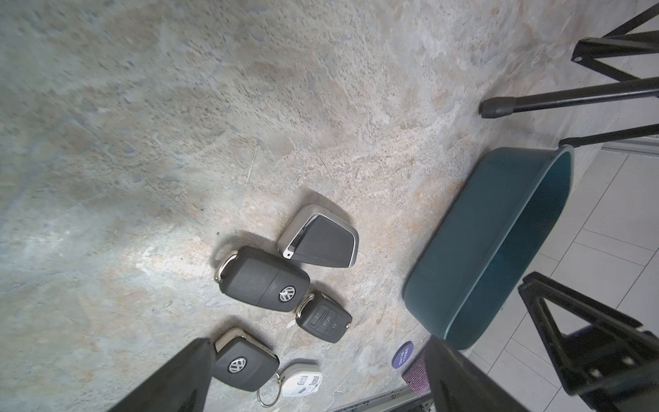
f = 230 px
Q: If this scene were split into depth-ordered layers for compositing, would the layer for the car key @ 257,278 sit above the layer for the small white remote @ 300,376?
A: Yes.
Q: A horizontal line sweeps down the photo from the top edge. Which of the small white remote @ 300,376 or the car key @ 257,278 does it touch first?
A: The car key.
